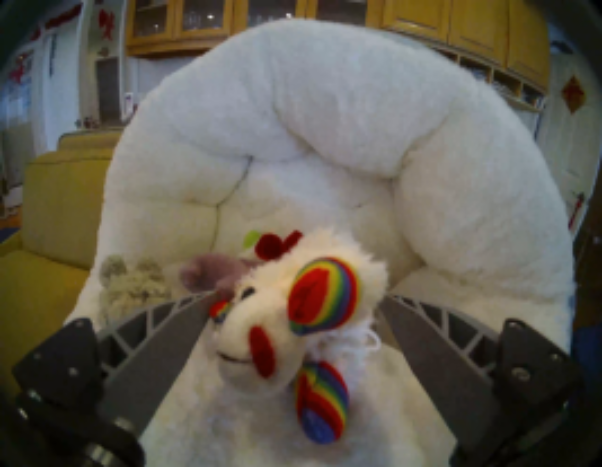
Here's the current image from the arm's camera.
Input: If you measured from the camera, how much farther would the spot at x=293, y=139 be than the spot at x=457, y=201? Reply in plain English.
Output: Relative to the camera, the spot at x=293, y=139 is deeper than the spot at x=457, y=201 by 0.114 m.
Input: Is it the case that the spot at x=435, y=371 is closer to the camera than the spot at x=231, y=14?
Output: Yes.
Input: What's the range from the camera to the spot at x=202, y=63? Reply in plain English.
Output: From the viewpoint of this photo, the spot at x=202, y=63 is 0.198 m away.
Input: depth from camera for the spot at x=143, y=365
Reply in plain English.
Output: In this image, the depth of the spot at x=143, y=365 is roughly 0.059 m.
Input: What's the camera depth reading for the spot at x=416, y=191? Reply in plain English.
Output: The estimated depth of the spot at x=416, y=191 from the camera is 0.174 m.
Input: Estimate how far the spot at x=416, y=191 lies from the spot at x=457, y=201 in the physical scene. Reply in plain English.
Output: Straight-line distance, the spot at x=457, y=201 to the spot at x=416, y=191: 0.036 m.
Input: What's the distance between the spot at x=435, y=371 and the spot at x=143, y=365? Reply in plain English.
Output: As the crow flies, the spot at x=435, y=371 to the spot at x=143, y=365 is 0.091 m.
